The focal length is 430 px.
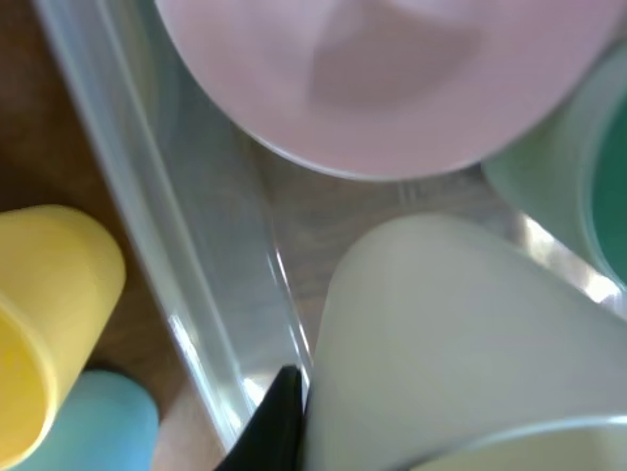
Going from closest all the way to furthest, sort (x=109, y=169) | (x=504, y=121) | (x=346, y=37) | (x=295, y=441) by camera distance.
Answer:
(x=295, y=441) < (x=504, y=121) < (x=346, y=37) < (x=109, y=169)

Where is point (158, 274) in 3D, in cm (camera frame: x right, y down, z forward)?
(-7.4, 1.8, 20.2)

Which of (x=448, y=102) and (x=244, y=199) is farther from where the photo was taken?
(x=244, y=199)

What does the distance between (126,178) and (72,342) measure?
7.6 centimetres

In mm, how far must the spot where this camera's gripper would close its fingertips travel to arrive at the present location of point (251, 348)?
127

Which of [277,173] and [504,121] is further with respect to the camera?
[277,173]

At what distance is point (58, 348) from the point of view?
0.13 meters

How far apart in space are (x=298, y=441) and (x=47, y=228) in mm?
138

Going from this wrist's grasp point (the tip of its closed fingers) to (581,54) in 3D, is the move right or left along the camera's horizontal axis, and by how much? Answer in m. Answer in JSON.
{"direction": "right", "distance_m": 0.076}

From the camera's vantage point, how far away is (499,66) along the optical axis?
134mm

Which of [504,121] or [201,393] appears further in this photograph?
[201,393]

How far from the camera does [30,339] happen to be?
0.12 metres

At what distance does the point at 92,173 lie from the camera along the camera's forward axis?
185 millimetres

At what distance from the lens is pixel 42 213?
17.1cm

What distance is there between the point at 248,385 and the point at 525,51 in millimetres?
192

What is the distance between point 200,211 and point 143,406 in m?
0.10

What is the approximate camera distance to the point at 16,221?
0.504 feet

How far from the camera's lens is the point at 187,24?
0.12 m

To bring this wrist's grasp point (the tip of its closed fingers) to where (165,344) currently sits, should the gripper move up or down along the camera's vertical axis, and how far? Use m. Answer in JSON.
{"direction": "down", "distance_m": 0.021}

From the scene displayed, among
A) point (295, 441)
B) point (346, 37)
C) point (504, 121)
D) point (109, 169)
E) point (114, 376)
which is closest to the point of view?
point (295, 441)

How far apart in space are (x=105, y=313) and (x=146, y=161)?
0.07m

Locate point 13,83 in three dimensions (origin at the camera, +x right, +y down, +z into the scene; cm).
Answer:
(-12.3, -6.2, 17.3)

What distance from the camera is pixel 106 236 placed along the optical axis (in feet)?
0.63

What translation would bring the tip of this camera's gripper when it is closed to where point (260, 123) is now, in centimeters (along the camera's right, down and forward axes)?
(-1.4, -6.6, 2.5)

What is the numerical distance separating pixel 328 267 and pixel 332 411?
0.13 meters

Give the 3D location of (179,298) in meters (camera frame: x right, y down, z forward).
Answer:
(-0.065, 0.031, 0.206)

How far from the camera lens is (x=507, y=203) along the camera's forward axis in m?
0.19
